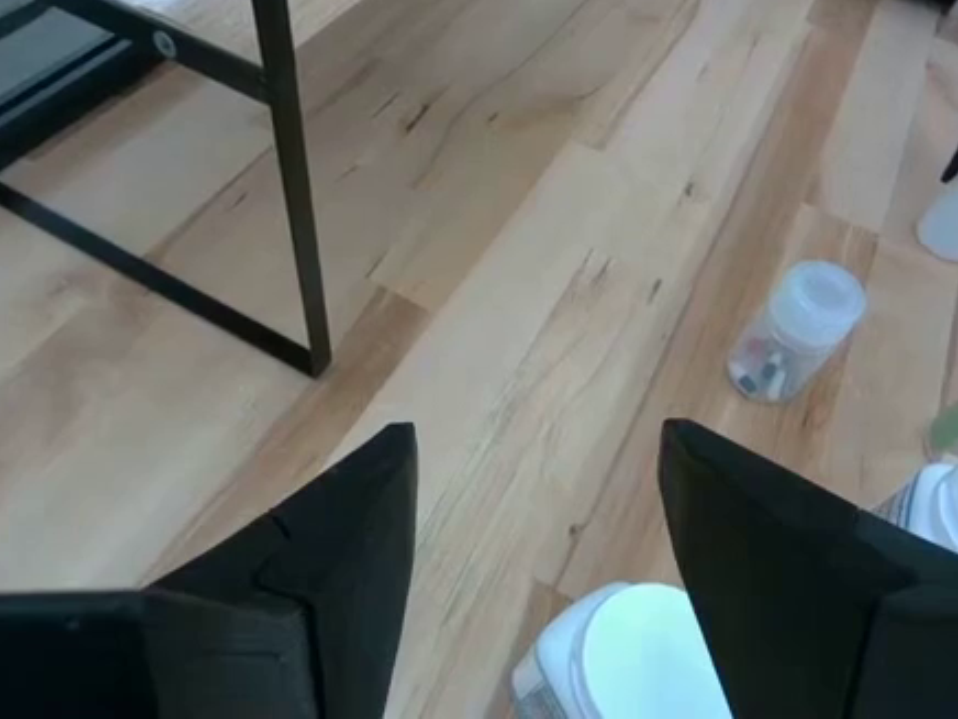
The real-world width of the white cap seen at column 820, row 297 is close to 3.7 cm.
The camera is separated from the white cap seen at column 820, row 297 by 27.7 cm.
